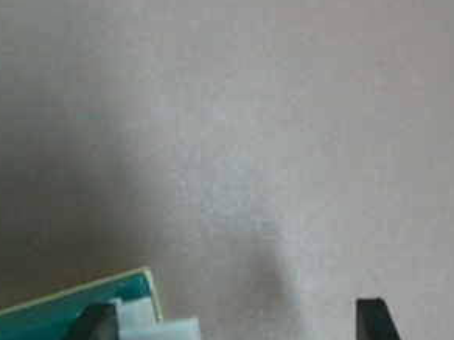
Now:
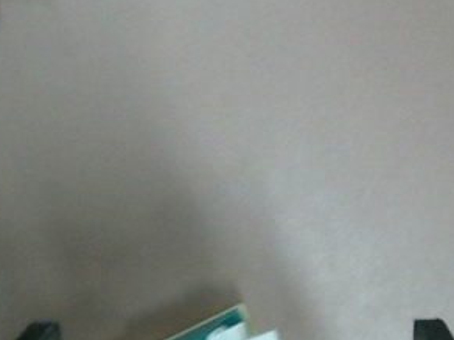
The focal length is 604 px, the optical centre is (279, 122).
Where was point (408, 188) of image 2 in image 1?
[391, 152]
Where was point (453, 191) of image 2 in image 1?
[444, 166]
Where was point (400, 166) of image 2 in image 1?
[386, 122]
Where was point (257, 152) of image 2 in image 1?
[205, 67]
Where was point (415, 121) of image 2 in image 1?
[415, 69]
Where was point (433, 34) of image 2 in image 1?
out of view
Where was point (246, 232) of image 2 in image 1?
[171, 170]
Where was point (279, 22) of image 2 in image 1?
out of view
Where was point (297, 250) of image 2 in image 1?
[236, 207]
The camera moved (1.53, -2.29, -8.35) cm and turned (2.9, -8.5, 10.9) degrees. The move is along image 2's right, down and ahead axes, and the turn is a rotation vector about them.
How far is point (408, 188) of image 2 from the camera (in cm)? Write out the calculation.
Match in image 1: (391, 152)
Lens distortion: small
With the camera's turn undone = (391, 152) rotated by (-2.9, 8.5, -10.9) degrees = (494, 153)
Parallax in x = 494 - 408 = 86 px
Pixels from centre = 494 - 279 = 215 px
Depth = (focal length * move right - pixels from centre * move ahead) / parallax = (604 * 1.53 - 215 * (-8.35)) / 86 = (924.12 - (-1795.25)) / 86 = 2719.37 / 86 = 31.6 cm
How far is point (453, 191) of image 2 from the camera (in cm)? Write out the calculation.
Match in image 1: (444, 166)
Lens distortion: small
With the camera's turn undone = (444, 166) rotated by (-2.9, 8.5, -10.9) degrees = (554, 157)
Parallax in x = 554 - 453 = 101 px
Pixels from centre = 554 - 279 = 275 px
Depth = (focal length * move right - pixels from centre * move ahead) / parallax = (604 * 1.53 - 275 * (-8.35)) / 101 = (924.12 - (-2296.25)) / 101 = 3220.37 / 101 = 31.9 cm
